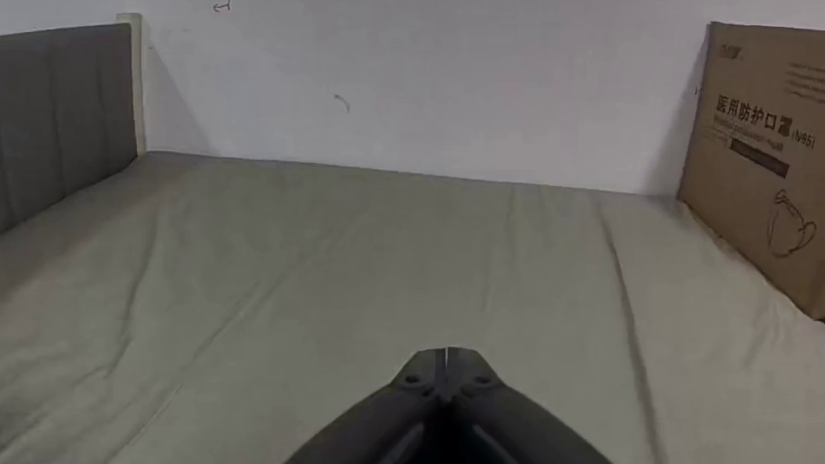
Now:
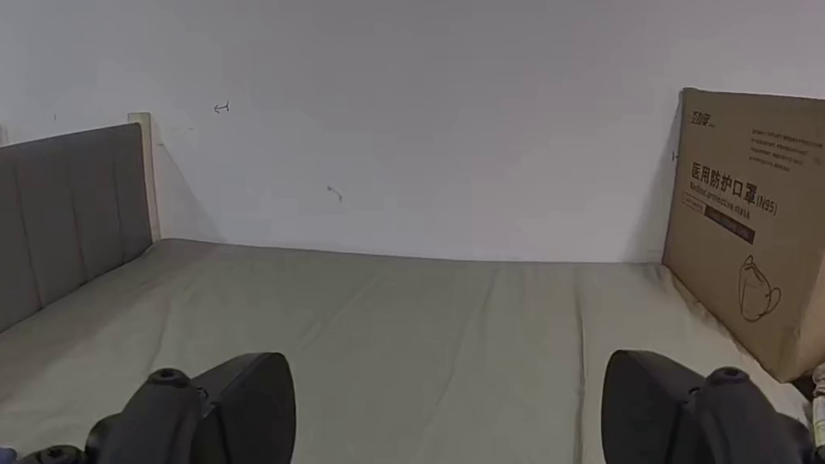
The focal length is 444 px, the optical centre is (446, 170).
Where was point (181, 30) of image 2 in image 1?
out of view
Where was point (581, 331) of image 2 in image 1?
[615, 255]
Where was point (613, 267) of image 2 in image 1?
[630, 197]
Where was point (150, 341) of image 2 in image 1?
[135, 260]
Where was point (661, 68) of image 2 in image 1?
out of view
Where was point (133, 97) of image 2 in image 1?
out of view
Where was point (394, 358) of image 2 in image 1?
[420, 275]
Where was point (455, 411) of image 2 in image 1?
[498, 332]
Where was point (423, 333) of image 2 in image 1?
[448, 250]
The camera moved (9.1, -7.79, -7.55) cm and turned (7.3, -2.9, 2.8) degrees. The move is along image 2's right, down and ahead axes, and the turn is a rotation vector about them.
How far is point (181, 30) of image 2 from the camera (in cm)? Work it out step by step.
Same point in image 1: out of view, so can't triangulate
Depth ≈ 108.1 cm
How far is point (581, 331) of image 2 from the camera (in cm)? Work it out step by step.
Same point in image 1: (615, 255)
Lens distortion: too large to triangulate
Depth ≈ 80.5 cm
